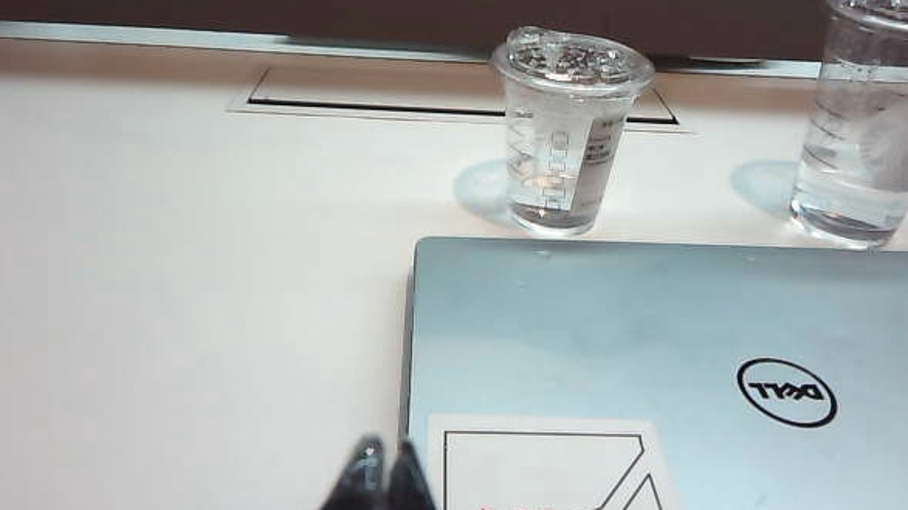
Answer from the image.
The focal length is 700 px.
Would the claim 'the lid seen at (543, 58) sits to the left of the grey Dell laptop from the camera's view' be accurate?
yes

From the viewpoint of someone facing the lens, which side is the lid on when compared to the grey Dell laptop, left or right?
right

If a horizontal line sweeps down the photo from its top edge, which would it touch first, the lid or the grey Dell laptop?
the lid

